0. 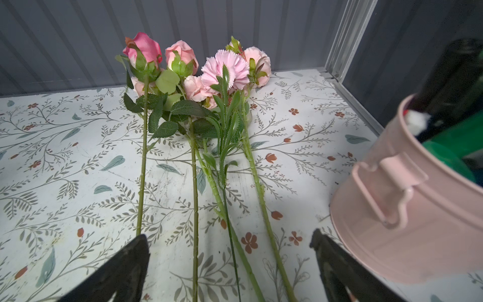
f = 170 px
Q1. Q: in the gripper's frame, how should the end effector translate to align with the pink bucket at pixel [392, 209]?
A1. 102 mm right / 6 mm up

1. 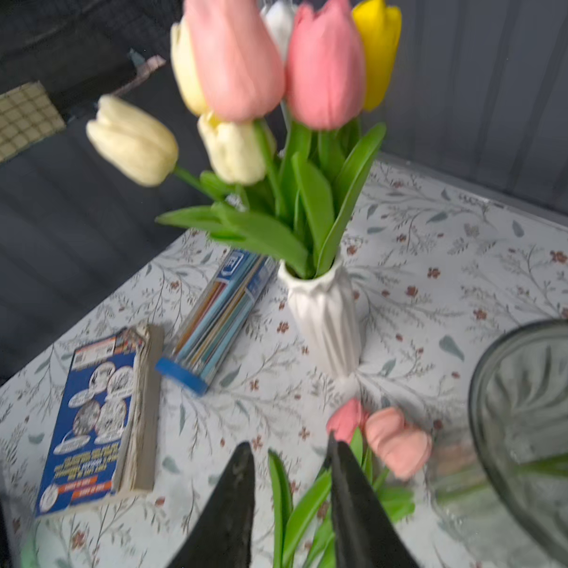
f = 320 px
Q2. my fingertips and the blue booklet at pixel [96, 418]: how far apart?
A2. 394 mm

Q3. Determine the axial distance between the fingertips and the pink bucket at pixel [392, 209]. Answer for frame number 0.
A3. 20 mm

